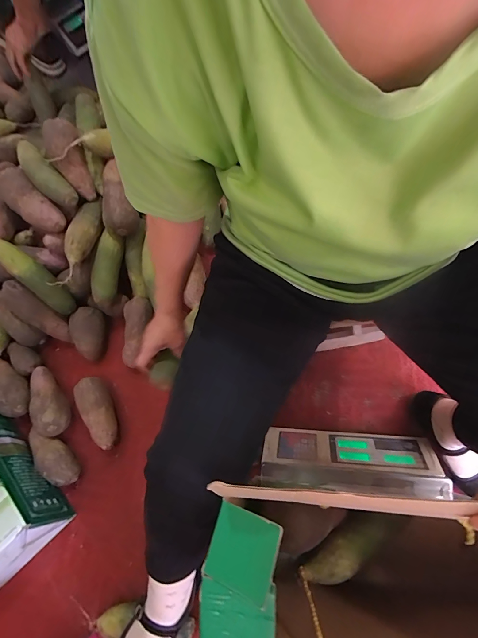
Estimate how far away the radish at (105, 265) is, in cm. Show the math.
Edges: (112, 233), (100, 308)
Real size ≈ 17.1 cm
Apparent size = √((112 - 100)² + (308 - 233)²) = 76 px
Focal length ≈ 310 px
Depth = focal length × real size / apparent size = 310 × 17.1 / 76 = 69.8 cm
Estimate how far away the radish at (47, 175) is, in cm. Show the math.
Edges: (17, 143), (76, 208)
Real size ≈ 18.6 cm
Apparent size = √((76 - 17)² + (208 - 143)²) = 88 px
Depth = focal length × real size / apparent size = 310 × 18.6 / 88 = 65.5 cm
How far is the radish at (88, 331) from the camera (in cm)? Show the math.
Edges: (90, 306), (90, 361)
Real size ≈ 12.8 cm
Apparent size = 361 - 306 = 55 px
Depth = focal length × real size / apparent size = 310 × 12.8 / 55 = 72.1 cm
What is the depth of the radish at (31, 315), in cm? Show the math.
Edges: (1, 286), (69, 342)
Real size ≈ 19.8 cm
Apparent size = √((69 - 1)² + (342 - 286)²) = 88 px
Depth = focal length × real size / apparent size = 310 × 19.8 / 88 = 69.8 cm
